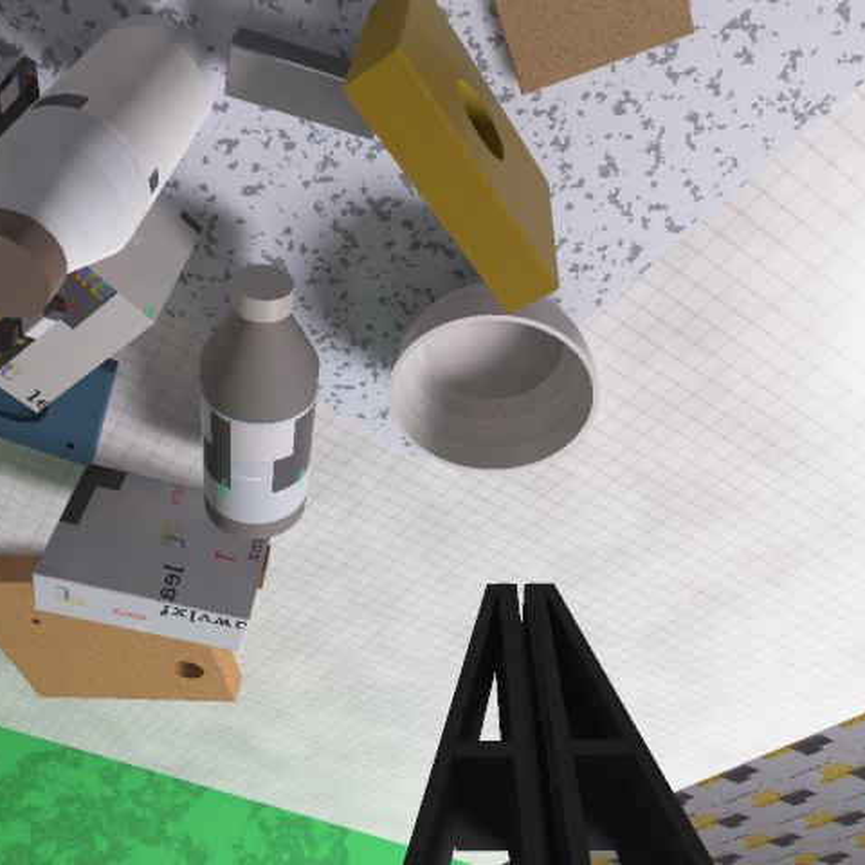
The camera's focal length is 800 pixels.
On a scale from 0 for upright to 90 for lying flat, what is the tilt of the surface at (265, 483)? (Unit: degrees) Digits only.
70

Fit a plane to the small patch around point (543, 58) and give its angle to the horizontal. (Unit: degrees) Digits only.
0

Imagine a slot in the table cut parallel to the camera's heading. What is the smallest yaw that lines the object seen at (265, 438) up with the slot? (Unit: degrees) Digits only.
7

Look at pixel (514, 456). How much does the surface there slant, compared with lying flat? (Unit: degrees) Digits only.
86

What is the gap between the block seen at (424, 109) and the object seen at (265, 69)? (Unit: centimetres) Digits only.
0.9

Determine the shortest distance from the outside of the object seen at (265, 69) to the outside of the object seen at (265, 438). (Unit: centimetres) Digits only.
7.8

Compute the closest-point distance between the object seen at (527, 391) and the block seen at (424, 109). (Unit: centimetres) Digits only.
2.8

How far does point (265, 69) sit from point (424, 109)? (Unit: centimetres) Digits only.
9.6

